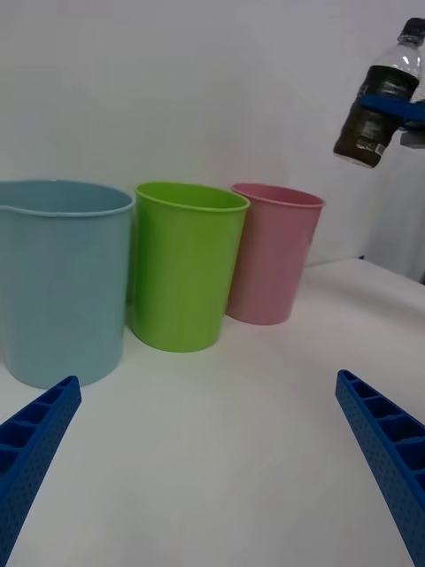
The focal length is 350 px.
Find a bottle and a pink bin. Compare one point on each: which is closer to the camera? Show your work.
Bottle: pixel (392, 82), depth ≈ 41.1 cm
Pink bin: pixel (272, 252), depth ≈ 56.0 cm
Compare the depths: 41.1 < 56.0
Closer: bottle
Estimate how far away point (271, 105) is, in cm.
65.8
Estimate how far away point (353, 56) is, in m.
0.733
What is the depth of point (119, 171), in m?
0.540
